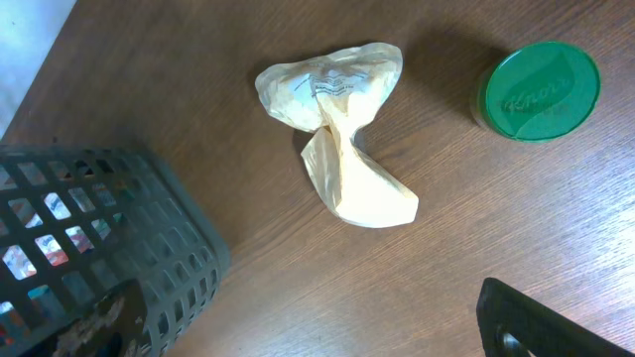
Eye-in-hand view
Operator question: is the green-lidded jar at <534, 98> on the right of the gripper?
Yes.
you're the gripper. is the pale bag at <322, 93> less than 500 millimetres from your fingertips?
Yes.
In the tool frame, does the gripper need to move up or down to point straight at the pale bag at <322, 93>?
Shift up.
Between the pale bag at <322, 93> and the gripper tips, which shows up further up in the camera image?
In the camera image, the pale bag at <322, 93> appears further up.
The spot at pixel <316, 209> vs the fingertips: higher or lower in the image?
The spot at pixel <316, 209> is higher in the image.
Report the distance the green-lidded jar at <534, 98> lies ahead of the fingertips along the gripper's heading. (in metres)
0.148 metres in the pointing direction.
